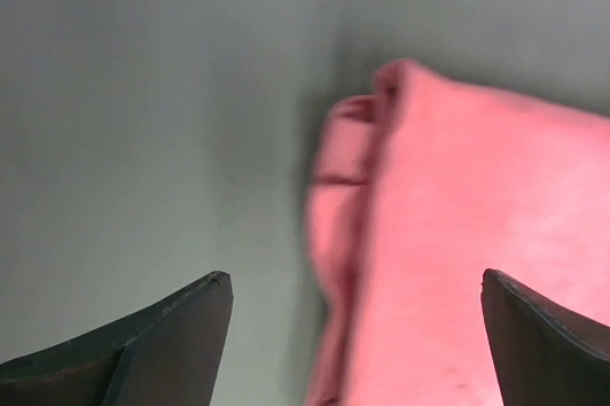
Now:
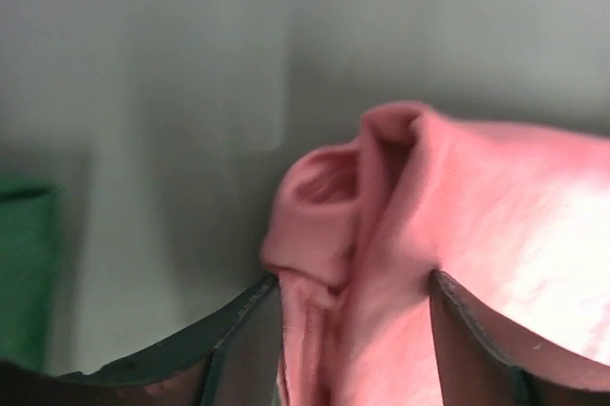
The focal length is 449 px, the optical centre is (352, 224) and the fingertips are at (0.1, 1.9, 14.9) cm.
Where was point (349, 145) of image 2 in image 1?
[372, 95]
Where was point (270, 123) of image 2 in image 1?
[322, 77]
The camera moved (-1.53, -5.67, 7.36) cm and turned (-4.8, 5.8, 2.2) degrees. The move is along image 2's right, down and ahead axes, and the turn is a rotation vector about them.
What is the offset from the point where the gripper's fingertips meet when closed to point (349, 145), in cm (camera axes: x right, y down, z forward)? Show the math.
Match in image 1: (372, 95)
Lens distortion: small
Without the rotation = (372, 95) rotated by (4.8, -5.8, -2.2) degrees = (321, 53)
Shift in y = 53 − 145 = -92 px
Pixels from centre = 53 − 224 = -171 px
Depth = (focal length × move down − pixels from centre × move ahead) / shift = (449 × (-5.67) − (-171) × 7.36) / (-92) = (-2545.83 − (-1258.56)) / (-92) = -1287.27 / (-92) = 14.0 cm
Right of the camera = (x − centre x) × depth / focal length = (349 − 352) × 14.0 / 449 = -0.1 cm
Down from the camera = (y − centre y) × depth / focal length = (145 − 224) × 14.0 / 449 = -2.5 cm
From the fingertips = (right, down, depth) − fingertips = (-0.1, -2.5, 14.0) − (0.1, 1.9, 14.9) = (-0.2, -4.4, -0.9) cm
Is that point where the fingertips would close? no
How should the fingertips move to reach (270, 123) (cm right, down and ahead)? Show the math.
Match in image 1: (322, 77)
Lens distortion: small
Without the rotation = (322, 77) rotated by (4.8, -5.8, -2.2) degrees = (267, 34)
Shift in y = 34 − 123 = -89 px
Pixels from centre = 34 − 224 = -190 px
Depth = (focal length × move down − pixels from centre × move ahead) / shift = (449 × (-5.67) − (-190) × 7.36) / (-89) = (-2545.83 − (-1398.4)) / (-89) = -1147.43 / (-89) = 12.9 cm
Right of the camera = (x − centre x) × depth / focal length = (270 − 352) × 12.9 / 449 = -2.4 cm
Down from the camera = (y − centre y) × depth / focal length = (123 − 224) × 12.9 / 449 = -2.9 cm
From the fingertips = (right, down, depth) − fingertips = (-2.4, -2.9, 12.9) − (0.1, 1.9, 14.9) = (-2.5, -4.8, -2.0) cm
Is that point where the fingertips would close? no
